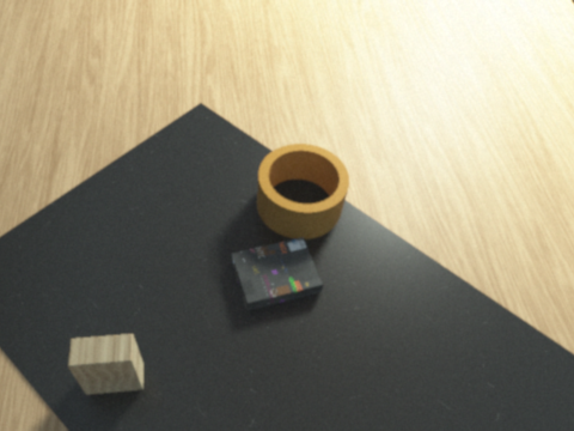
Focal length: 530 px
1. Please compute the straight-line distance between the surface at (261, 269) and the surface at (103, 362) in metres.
0.18
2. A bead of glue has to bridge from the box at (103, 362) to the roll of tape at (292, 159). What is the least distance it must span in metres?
0.20
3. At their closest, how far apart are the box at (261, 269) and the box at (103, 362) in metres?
0.11
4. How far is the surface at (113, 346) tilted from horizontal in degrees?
0
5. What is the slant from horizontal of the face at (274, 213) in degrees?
90
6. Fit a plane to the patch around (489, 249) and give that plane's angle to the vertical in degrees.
90
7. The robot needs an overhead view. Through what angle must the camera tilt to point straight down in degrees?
37
